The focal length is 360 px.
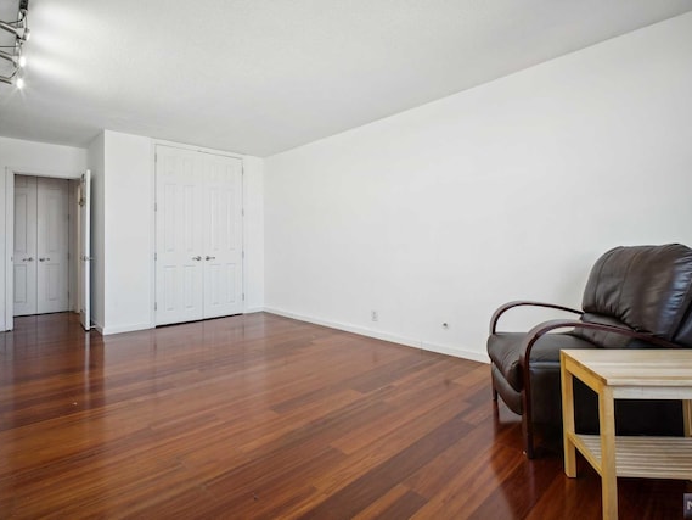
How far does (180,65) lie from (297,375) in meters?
2.78

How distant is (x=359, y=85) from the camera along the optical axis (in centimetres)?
336

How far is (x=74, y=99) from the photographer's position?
3.67 meters

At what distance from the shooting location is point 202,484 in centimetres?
169

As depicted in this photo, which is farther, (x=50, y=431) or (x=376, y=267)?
(x=376, y=267)

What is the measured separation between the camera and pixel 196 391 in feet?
9.17

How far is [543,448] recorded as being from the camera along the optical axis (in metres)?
1.95

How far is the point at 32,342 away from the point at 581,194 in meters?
5.95

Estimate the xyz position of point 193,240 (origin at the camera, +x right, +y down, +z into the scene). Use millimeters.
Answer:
(-2291, -293, 5459)

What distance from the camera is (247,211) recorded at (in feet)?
19.9

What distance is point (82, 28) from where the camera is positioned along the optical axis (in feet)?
8.16

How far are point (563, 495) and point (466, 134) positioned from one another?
9.74ft

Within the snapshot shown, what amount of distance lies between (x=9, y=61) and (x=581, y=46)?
14.9 feet

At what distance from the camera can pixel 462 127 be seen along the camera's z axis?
11.5 ft

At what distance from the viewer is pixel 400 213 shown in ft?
13.4

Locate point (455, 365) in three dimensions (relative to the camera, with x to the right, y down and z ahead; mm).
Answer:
(1015, 980, 3312)

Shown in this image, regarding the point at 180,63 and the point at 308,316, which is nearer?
the point at 180,63

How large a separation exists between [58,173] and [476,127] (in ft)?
19.1

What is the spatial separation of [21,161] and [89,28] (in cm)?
382

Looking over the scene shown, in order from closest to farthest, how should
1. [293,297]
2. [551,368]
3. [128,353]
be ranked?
[551,368] → [128,353] → [293,297]

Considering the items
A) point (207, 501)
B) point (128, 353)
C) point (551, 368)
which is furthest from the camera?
point (128, 353)

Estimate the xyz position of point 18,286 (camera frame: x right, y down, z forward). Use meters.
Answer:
(-5.38, 0.44, 6.00)

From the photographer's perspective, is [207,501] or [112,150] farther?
[112,150]
